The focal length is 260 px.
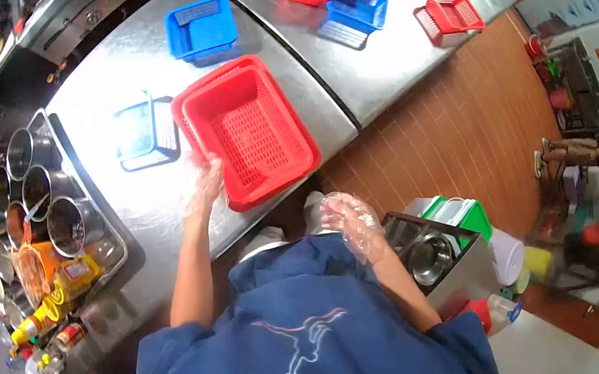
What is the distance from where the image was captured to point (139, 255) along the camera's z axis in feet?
1.89

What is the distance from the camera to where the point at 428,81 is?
1.72 meters

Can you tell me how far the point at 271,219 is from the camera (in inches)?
51.74

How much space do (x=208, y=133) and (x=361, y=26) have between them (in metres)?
0.55

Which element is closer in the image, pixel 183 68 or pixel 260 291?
pixel 260 291

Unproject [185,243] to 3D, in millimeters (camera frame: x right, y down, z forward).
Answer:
(-199, 97, 404)

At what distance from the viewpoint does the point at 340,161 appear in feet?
4.98

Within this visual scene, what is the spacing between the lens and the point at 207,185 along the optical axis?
1.409 feet

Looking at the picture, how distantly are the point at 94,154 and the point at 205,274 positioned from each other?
508 millimetres

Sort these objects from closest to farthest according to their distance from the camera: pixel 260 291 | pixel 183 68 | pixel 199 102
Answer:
pixel 260 291 < pixel 199 102 < pixel 183 68

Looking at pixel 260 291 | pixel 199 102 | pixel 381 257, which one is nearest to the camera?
pixel 260 291

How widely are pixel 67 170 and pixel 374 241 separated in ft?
2.75

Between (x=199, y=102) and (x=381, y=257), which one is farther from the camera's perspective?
(x=199, y=102)

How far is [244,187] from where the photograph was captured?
1.864 feet

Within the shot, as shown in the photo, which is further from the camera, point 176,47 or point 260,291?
point 176,47

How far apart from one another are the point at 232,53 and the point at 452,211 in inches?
48.38

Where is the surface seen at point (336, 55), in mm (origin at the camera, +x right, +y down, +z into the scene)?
(111, -390, 674)

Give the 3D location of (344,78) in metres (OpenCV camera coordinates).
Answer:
(0.129, -0.310, 0.674)

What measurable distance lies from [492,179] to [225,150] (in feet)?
7.64

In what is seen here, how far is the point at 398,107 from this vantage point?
1.64 meters

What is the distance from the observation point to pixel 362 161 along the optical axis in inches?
62.17

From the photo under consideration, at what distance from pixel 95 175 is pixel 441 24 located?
1257 mm

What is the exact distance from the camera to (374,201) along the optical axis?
1542 mm
